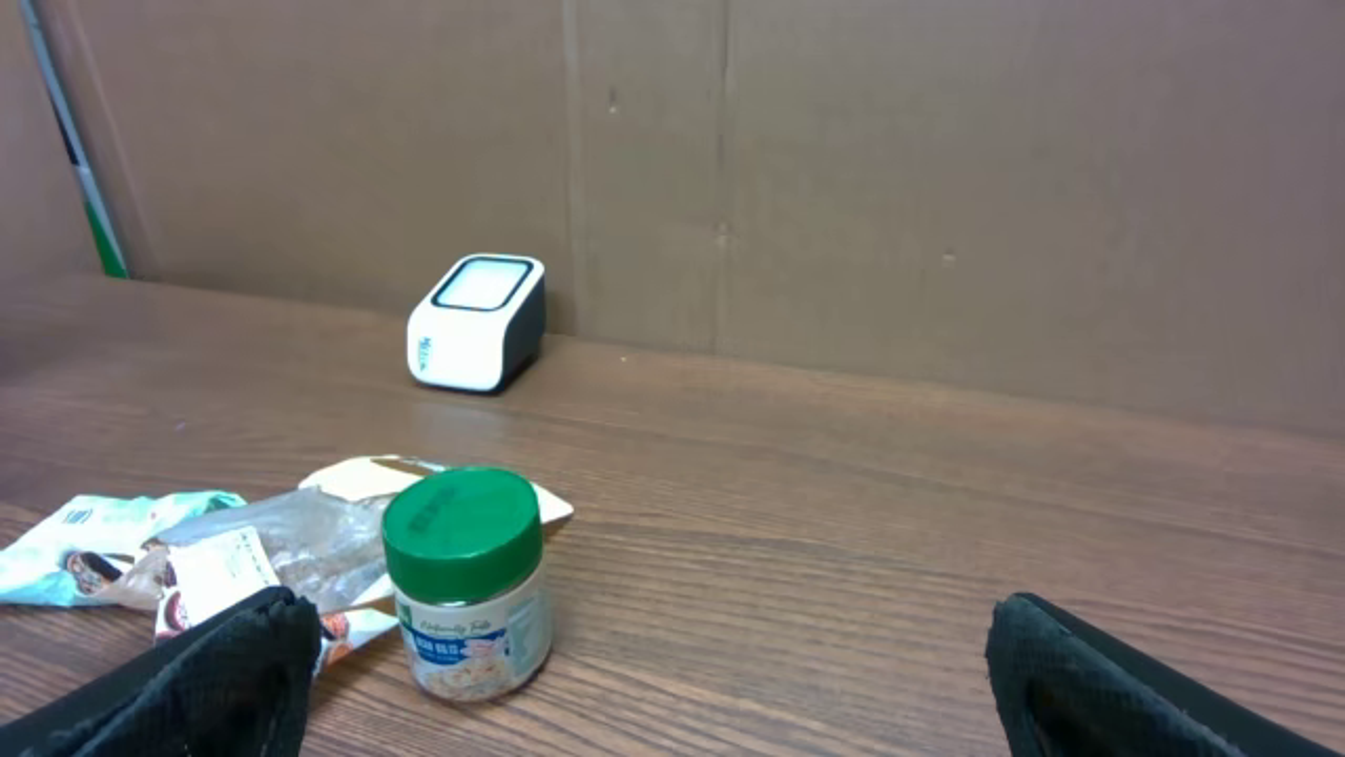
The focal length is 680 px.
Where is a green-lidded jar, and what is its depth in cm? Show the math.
Position in the image: (465, 518)
Endpoints: (452, 469), (487, 696)
Size in pixels = √((487 - 452)² + (696 - 469)²) = 230 px
Physical size ≈ 10.0 cm
Depth = focal length × physical size / size in pixels = 680 × 10.0 / 230 = 29.6 cm
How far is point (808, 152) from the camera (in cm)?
56.2
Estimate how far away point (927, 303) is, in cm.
57.9
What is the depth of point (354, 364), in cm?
63.5
